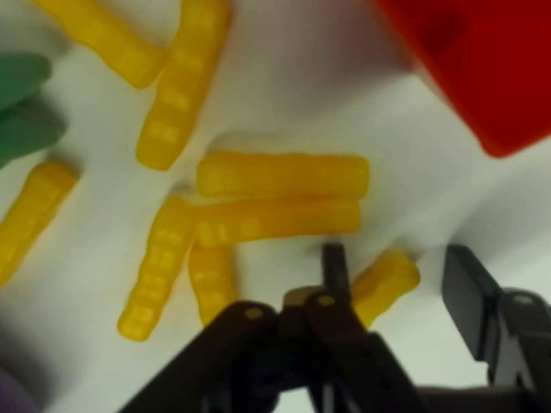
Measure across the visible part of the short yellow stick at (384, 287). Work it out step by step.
True size ≈ 1.5 cm
Endpoints: (367, 267), (396, 301)
Size in the image = √((396 - 367)² + (301 - 267)²) = 45 px
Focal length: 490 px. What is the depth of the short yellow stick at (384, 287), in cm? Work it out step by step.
Depth = focal length × true size / size in the image = 490 × 1.5 / 45 = 16.3 cm
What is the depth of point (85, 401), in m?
0.197
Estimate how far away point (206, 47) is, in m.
0.134
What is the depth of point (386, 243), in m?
0.170
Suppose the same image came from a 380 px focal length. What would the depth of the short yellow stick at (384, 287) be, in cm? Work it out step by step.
Depth = focal length × true size / size in the image = 380 × 1.5 / 45 = 12.7 cm
